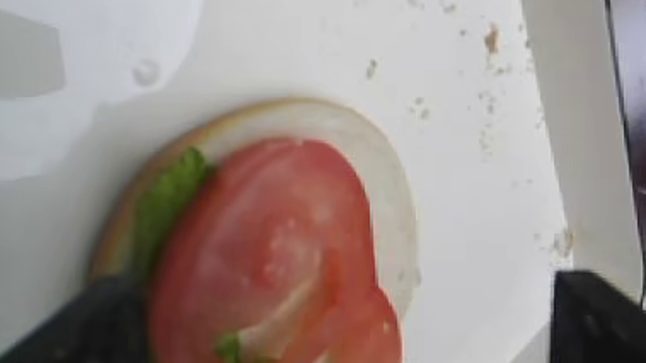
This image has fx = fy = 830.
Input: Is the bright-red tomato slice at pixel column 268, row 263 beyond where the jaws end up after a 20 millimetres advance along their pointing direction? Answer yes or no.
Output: yes
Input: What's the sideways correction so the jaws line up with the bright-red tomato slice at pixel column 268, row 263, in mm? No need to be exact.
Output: 17 millimetres to the left
